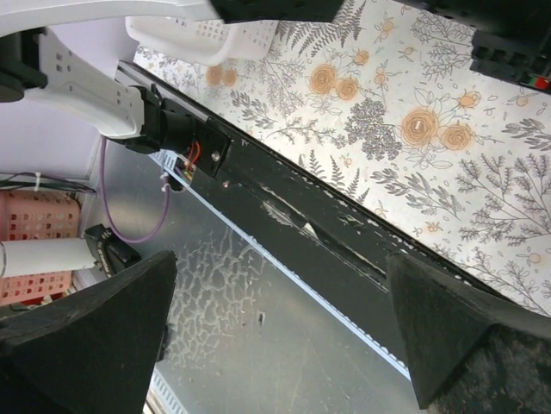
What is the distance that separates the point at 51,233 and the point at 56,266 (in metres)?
0.101

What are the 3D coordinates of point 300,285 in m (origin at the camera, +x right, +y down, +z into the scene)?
(0.035, 0.107, 0.502)

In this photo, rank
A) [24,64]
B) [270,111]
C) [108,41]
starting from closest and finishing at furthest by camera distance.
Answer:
1. [24,64]
2. [270,111]
3. [108,41]

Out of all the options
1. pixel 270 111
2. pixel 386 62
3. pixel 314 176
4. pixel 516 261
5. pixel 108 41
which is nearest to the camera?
pixel 516 261

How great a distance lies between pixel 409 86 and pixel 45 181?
76.4 cm

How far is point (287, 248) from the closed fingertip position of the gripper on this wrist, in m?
0.365

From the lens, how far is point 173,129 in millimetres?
590

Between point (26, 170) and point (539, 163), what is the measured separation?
893 mm

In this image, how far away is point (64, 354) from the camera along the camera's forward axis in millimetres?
75

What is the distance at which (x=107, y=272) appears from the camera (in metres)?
0.757

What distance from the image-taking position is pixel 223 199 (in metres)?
0.595

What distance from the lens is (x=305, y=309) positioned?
493 millimetres

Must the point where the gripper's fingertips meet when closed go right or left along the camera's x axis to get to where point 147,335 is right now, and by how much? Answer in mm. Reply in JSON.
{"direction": "left", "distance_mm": 43}

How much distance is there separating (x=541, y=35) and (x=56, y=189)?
893mm

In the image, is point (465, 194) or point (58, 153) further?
point (58, 153)

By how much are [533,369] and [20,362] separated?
87 mm

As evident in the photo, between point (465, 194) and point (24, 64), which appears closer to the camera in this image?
point (24, 64)

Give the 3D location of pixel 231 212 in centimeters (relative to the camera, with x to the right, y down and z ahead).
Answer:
(-6.9, 0.9, 58.3)

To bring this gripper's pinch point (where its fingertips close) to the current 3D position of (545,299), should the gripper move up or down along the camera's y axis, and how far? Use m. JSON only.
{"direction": "down", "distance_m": 0.065}

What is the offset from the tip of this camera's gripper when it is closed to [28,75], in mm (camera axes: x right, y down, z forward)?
(-202, -127, 155)

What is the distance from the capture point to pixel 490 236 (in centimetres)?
36.2

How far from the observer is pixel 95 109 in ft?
1.396

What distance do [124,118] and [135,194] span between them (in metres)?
0.304

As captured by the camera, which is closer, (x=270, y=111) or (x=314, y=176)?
(x=314, y=176)

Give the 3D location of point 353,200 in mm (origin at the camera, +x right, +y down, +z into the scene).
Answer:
(96, -8, 456)

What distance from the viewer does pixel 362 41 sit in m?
0.452

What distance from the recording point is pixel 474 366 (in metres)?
0.080
